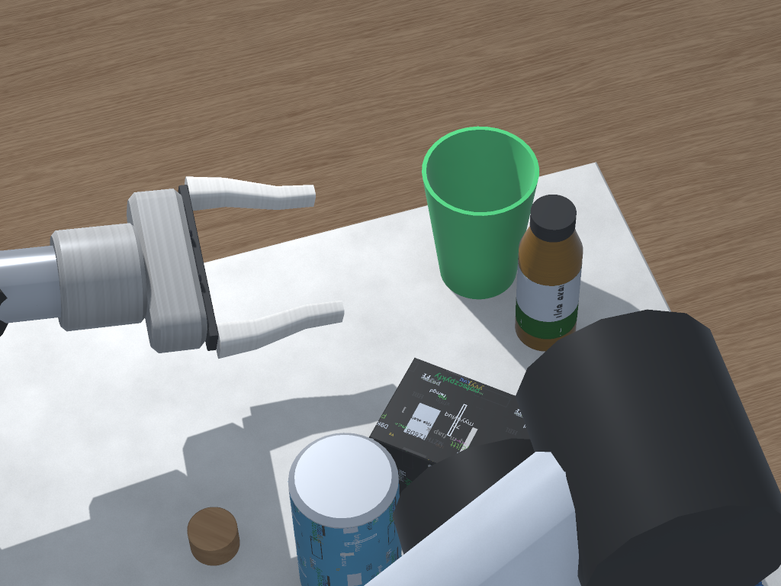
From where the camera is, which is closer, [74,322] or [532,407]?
[532,407]

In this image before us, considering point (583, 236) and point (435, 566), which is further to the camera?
point (583, 236)

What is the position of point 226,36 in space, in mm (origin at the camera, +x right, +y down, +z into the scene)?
(-226, -355, 2662)

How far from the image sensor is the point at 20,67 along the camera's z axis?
2.63m

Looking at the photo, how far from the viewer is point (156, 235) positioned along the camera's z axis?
1.23 meters

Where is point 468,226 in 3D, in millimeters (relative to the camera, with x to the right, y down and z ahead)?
(52, -45, 1293)

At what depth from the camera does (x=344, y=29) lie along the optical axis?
266.5cm

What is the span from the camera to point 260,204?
127.4 centimetres

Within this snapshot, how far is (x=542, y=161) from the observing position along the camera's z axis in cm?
251.2

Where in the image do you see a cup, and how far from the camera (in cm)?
[479,185], 136.4 cm

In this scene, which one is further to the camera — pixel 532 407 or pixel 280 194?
pixel 280 194

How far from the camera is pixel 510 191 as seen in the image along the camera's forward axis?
135.5 centimetres

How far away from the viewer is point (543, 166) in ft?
8.22

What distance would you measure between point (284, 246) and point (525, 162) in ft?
0.65

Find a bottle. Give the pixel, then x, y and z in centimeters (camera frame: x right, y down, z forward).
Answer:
[548,274], at (10.5, -1.2, 127.4)

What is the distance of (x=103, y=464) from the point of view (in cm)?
129.8

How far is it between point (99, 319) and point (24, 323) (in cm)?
18.2

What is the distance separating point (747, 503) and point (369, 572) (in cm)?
32.9

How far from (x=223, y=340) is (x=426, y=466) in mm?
150
